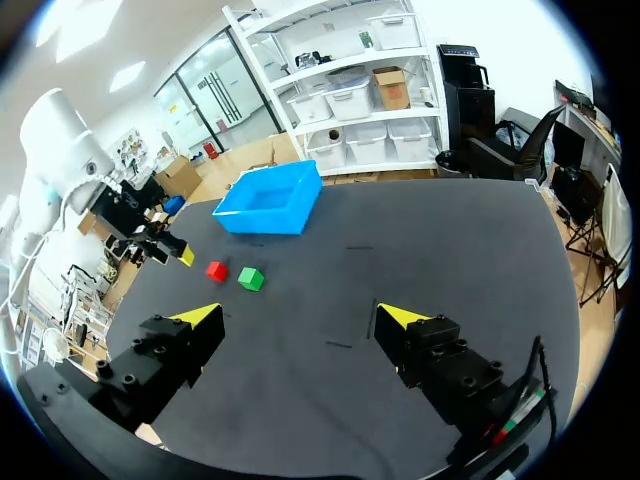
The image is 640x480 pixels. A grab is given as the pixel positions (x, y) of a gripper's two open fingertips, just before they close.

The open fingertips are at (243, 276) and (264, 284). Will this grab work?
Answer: Yes

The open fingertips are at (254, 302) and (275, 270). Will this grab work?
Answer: No

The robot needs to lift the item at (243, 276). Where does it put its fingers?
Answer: [[247, 300], [259, 263]]

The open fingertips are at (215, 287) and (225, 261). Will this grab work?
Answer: Yes

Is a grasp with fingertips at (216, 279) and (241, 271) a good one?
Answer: No

